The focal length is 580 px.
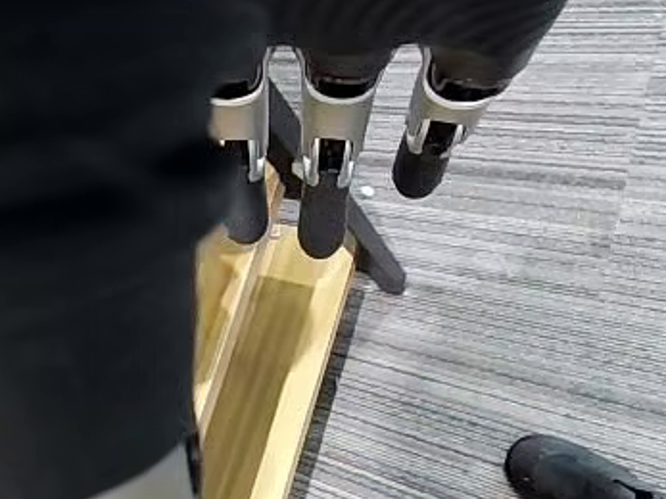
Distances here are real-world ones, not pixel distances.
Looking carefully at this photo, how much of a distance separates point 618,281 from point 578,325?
0.178 ft

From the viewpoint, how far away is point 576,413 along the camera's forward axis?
1.750ft

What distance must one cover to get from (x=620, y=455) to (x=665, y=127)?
1.014 ft

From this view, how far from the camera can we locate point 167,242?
53mm

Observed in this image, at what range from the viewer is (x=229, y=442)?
51.5cm

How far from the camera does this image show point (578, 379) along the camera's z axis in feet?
1.776

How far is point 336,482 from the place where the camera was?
0.580m

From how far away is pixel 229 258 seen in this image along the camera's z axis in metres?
0.371

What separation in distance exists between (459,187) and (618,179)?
0.148m

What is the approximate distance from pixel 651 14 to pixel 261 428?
1.852ft

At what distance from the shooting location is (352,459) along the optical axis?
1.913 ft

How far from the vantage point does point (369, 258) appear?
0.540m

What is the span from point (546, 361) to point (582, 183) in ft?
0.590

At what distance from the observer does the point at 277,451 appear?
1.673ft

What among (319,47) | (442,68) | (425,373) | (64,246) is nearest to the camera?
(64,246)

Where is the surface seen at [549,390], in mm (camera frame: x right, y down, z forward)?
(197, 130, 545)

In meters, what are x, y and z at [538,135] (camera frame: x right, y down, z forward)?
(0.210, -0.118, 0.624)

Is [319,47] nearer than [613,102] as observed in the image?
Yes

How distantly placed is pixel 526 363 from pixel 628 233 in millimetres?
154

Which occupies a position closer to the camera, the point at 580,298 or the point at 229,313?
the point at 229,313

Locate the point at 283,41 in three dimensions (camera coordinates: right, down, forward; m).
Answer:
(-0.008, -0.030, 0.085)

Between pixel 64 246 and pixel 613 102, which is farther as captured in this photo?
pixel 613 102

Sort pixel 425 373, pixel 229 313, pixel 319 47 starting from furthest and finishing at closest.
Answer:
pixel 425 373
pixel 229 313
pixel 319 47
